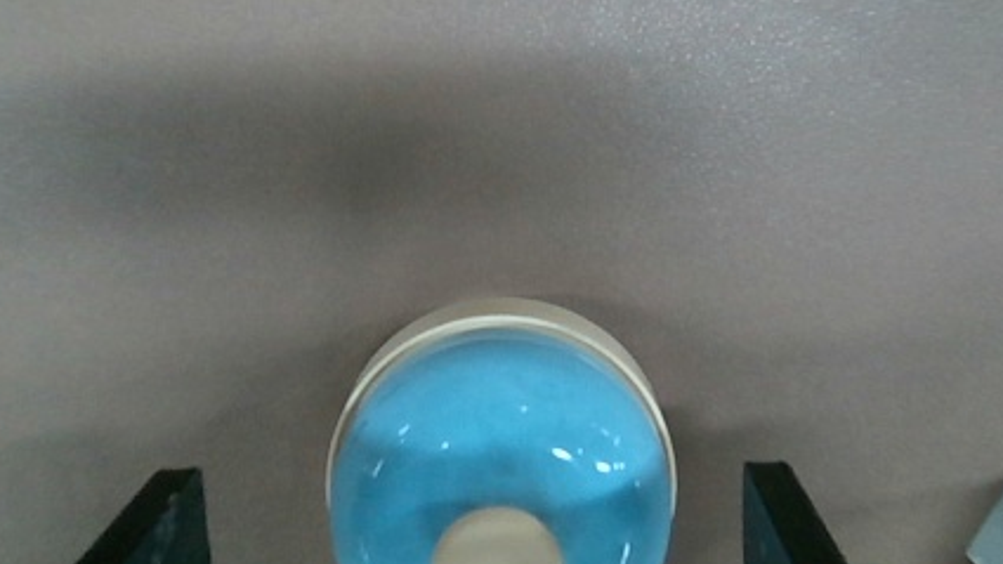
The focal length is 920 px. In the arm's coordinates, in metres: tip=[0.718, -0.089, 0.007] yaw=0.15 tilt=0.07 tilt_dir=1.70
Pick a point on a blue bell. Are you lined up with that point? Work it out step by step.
Blue bell: pixel (501, 494)
Where the gripper would land: (473, 482)
Gap right in the image ≈ 0.005 m
Gap up in the image ≈ 0.008 m
Image right, in the arm's axes = (cos(yaw), sin(yaw)) = (cos(0.15), sin(0.15)) = (0.989, 0.149)
Image up, in the arm's axes = (-sin(yaw), cos(yaw)) = (-0.149, 0.989)
Move = gap right * image right + gap up * image up = 0.005 * (0.989, 0.149) + 0.008 * (-0.149, 0.989) = (0.004, 0.009) m
New position = tip + move = (0.718, -0.089) + (0.004, 0.009) = (0.722, -0.080) m
Distance to move = sqrt(0.004^2 + 0.009^2) = 0.010 m
Lined up (within 0.02 m)? 0.010 < 0.02, so yes
